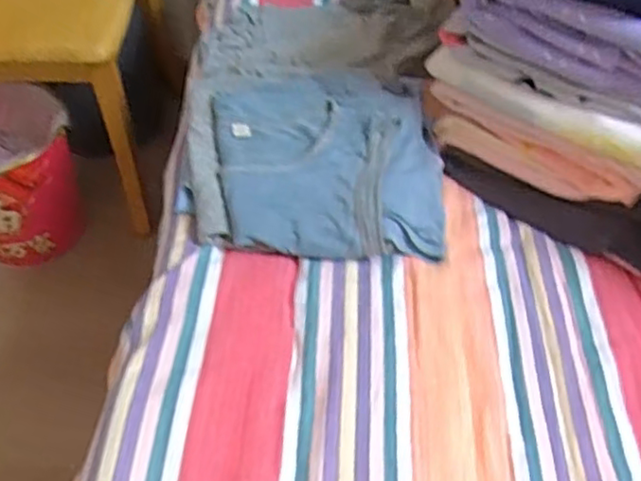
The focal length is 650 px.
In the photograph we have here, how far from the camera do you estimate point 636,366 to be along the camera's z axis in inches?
22.84

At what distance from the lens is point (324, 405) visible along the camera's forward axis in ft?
1.790

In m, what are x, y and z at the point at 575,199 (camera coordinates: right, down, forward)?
(0.259, -0.042, 0.666)

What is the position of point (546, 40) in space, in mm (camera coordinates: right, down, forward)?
(212, -188, 612)

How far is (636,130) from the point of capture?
59.4 cm

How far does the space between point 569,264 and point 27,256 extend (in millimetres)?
915

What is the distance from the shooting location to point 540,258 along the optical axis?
2.180 feet

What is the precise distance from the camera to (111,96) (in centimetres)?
100.0

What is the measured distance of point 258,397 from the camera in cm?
54.6

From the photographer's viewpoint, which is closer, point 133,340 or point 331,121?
point 133,340

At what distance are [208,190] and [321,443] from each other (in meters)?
0.273

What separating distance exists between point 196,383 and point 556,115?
0.424m

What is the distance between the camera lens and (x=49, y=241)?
1147 mm

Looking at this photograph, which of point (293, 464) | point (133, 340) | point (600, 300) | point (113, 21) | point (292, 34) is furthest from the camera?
point (113, 21)

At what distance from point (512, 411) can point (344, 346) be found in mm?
153

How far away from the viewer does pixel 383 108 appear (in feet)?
2.372

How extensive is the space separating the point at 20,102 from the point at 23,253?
280 millimetres

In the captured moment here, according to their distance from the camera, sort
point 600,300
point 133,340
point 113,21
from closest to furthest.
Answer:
point 133,340
point 600,300
point 113,21

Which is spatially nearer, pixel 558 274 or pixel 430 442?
pixel 430 442

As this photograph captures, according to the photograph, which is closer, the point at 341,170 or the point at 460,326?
the point at 460,326

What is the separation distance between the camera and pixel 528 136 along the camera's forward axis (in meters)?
0.674

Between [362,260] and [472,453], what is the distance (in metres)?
0.208

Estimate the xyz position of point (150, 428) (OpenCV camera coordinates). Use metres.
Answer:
(-0.134, 0.148, 0.514)
